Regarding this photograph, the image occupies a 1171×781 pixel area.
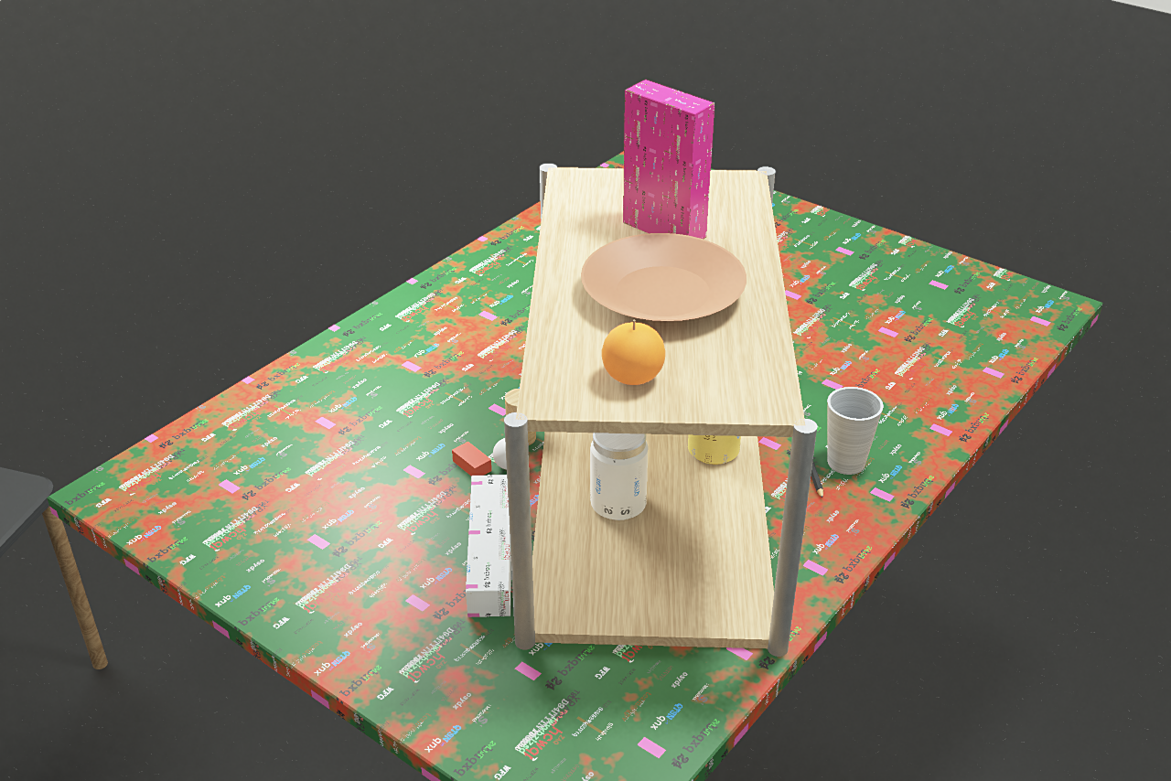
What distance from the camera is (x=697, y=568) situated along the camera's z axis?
4.917 ft

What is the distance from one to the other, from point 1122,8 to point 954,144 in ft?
5.054

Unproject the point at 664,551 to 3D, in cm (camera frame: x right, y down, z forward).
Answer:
(9.1, 18.5, 152.0)

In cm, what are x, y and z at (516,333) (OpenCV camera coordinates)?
(-9.9, -8.2, 190.1)

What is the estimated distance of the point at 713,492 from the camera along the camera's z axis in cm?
160.2

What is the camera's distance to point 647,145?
1.459 metres

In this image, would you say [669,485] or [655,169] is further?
[669,485]

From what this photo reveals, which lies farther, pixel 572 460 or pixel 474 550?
pixel 572 460

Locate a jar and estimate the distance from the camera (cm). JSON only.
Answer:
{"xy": [618, 475], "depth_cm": 151.3}

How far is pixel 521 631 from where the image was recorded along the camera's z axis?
55.28 inches

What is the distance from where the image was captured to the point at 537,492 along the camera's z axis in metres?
1.624

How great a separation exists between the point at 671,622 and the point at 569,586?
0.403 feet

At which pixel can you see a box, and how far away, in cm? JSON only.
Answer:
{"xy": [488, 549], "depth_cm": 148.6}

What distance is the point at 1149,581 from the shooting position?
9.120 feet

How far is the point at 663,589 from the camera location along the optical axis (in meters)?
1.472

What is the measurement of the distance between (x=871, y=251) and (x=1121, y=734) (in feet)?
3.561

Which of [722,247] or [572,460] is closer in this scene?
[722,247]

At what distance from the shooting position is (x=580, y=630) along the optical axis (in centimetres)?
142.3

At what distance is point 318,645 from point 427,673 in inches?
5.01
